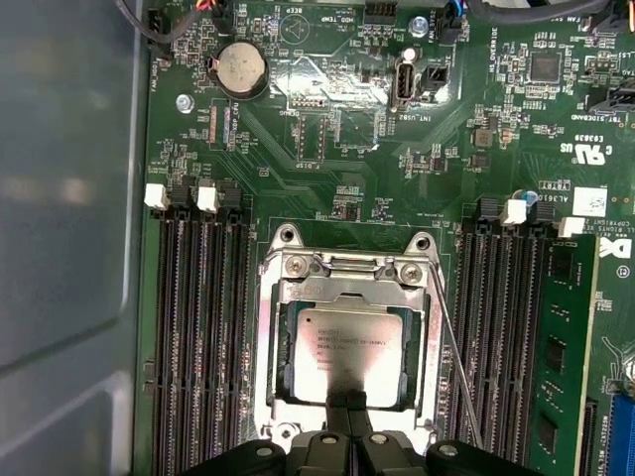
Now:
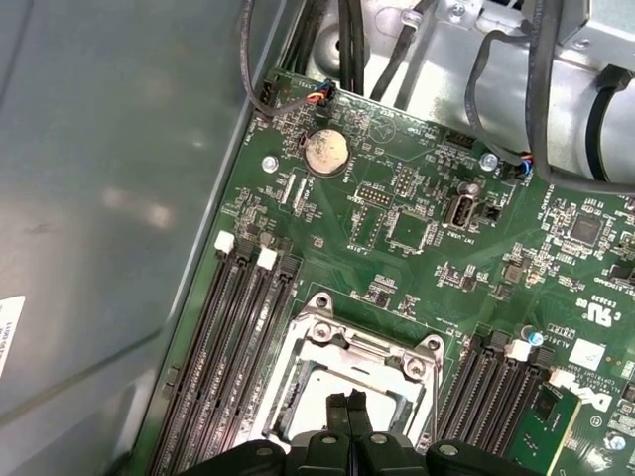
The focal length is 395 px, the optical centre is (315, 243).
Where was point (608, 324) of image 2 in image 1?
[602, 162]
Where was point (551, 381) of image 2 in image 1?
[560, 235]
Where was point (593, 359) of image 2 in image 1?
[599, 204]
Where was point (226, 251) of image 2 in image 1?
[161, 206]
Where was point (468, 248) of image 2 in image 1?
[427, 126]
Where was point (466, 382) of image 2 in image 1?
[471, 270]
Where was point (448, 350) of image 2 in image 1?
[441, 245]
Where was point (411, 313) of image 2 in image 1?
[388, 217]
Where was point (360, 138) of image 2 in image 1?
[274, 45]
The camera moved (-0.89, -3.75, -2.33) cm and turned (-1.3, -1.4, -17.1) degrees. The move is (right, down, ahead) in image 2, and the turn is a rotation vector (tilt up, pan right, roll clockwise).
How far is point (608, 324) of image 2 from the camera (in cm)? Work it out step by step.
Same point in image 1: (602, 162)
Lens distortion: small
With the camera's turn undone = (602, 162) rotated by (1.3, 1.4, 17.1) degrees = (630, 243)
Disparity in y = 243 − 324 = -81 px
Pixels from centre = 243 − 243 = 0 px
Depth = (focal length × move down − pixels from centre × move ahead) / disparity = (395 × (-3.75) − 0 × (-2.33)) / (-81) = (-1481.25 − 0) / (-81) = -1481.25 / (-81) = 18.3 cm
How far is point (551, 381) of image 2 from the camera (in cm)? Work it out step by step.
Same point in image 1: (560, 235)
Lens distortion: small
With the camera's turn undone = (560, 235) rotated by (1.3, 1.4, 17.1) degrees = (566, 301)
Disparity in y = 301 − 381 = -80 px
Pixels from centre = 301 − 243 = 58 px
Depth = (focal length × move down − pixels from centre × move ahead) / disparity = (395 × (-3.75) − 58 × (-2.33)) / (-80) = (-1481.25 − (-135.14)) / (-80) = -1346.11 / (-80) = 16.8 cm
